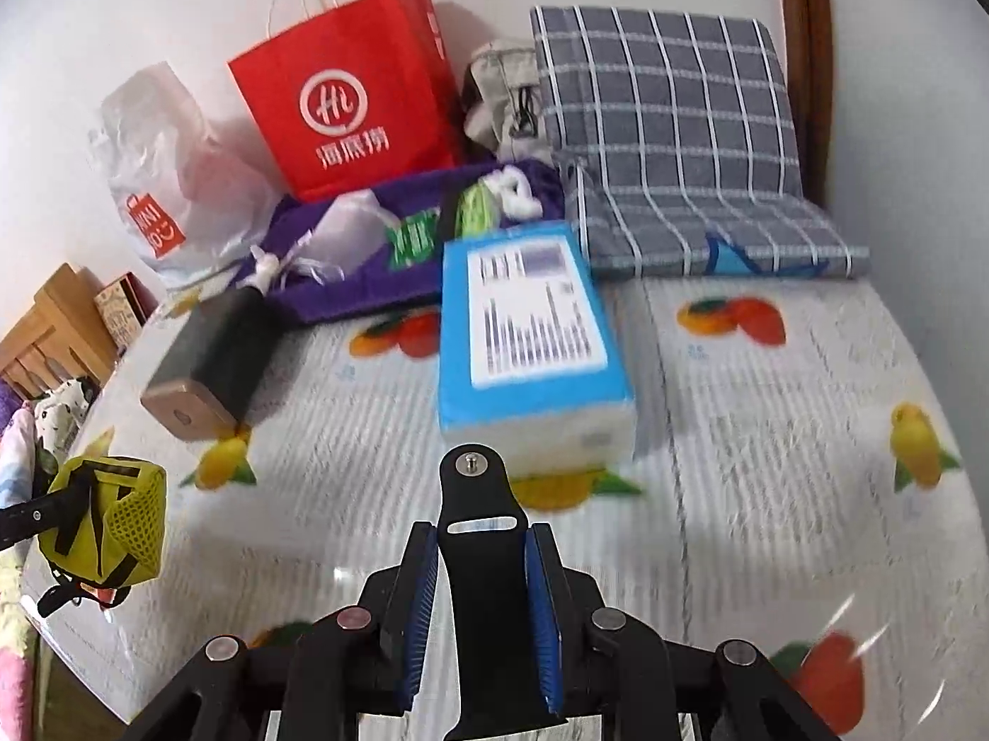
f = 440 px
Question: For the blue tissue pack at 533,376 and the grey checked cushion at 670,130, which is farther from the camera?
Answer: grey checked cushion

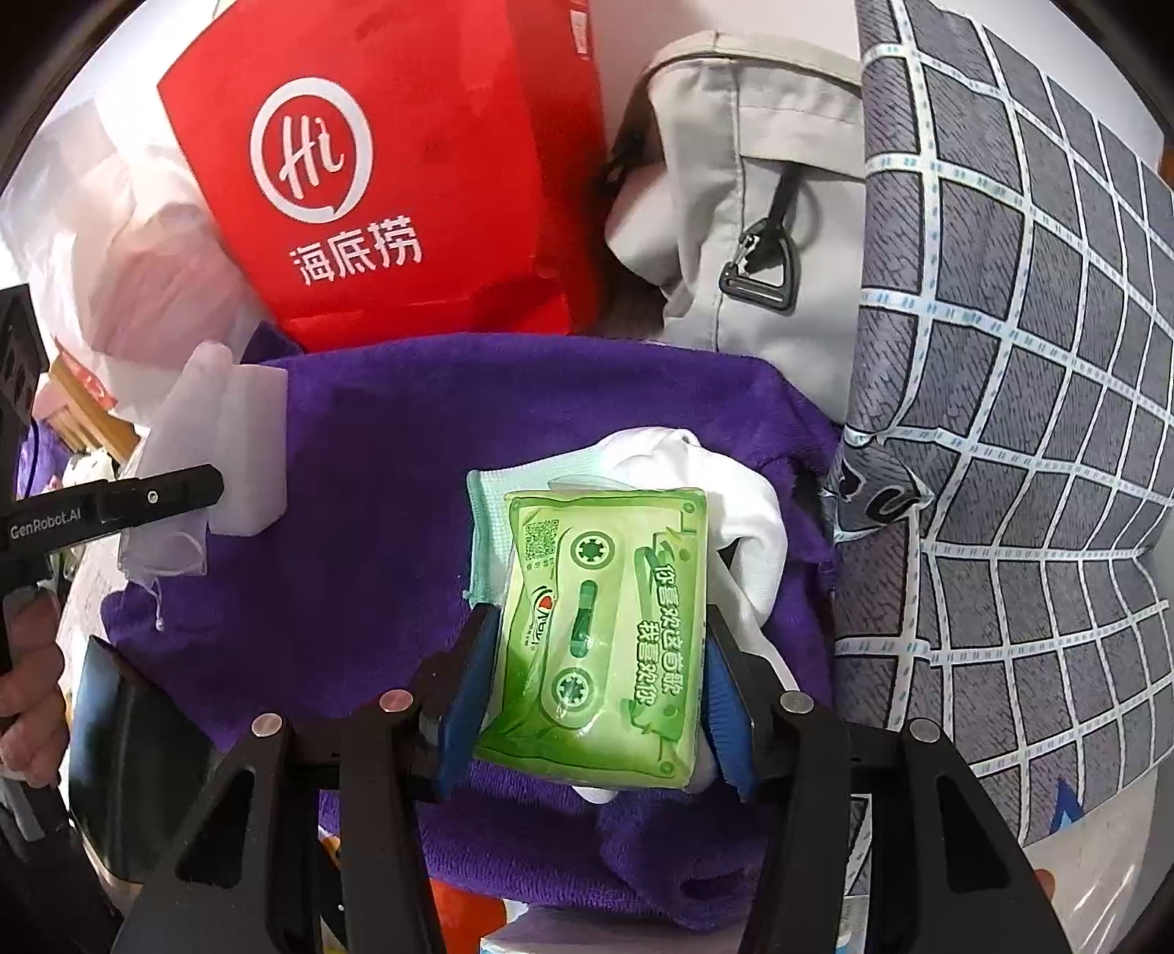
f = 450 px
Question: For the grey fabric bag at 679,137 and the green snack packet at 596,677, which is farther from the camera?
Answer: grey fabric bag

